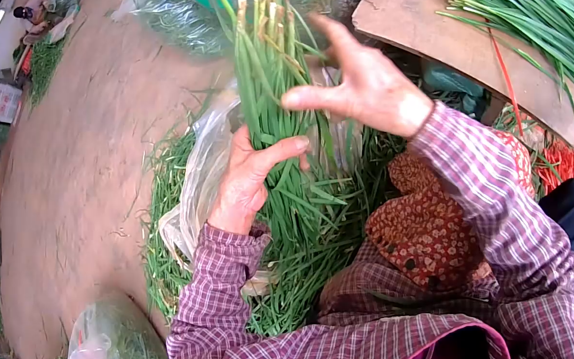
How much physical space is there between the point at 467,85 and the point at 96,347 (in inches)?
46.44

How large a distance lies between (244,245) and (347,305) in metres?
0.188

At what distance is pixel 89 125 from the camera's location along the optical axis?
5.167 ft

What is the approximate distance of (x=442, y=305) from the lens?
1.113 feet

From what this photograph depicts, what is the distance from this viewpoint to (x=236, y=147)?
0.321 m

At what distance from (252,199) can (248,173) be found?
0.037 meters

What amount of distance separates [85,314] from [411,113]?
1.213 metres

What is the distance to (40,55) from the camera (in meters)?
2.544

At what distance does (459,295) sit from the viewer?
35.4 cm

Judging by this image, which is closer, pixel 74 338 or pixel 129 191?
pixel 74 338

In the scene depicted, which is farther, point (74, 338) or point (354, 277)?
point (74, 338)

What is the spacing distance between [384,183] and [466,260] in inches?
14.43

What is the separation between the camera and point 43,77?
2.493 meters

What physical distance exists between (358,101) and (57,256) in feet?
7.108

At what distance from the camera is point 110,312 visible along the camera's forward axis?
85.5 centimetres

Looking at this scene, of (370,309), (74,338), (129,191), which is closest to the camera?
(370,309)

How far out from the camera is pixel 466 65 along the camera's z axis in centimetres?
37.2

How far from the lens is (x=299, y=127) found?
1.043 feet

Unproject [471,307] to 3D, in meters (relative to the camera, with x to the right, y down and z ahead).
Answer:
(0.258, 0.168, 0.324)

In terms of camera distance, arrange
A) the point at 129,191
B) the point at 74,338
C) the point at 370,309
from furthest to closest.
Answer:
the point at 129,191
the point at 74,338
the point at 370,309

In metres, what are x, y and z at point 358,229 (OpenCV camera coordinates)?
(0.168, 0.115, 0.680)

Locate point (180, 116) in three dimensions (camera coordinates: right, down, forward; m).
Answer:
(-0.441, -0.270, 1.170)
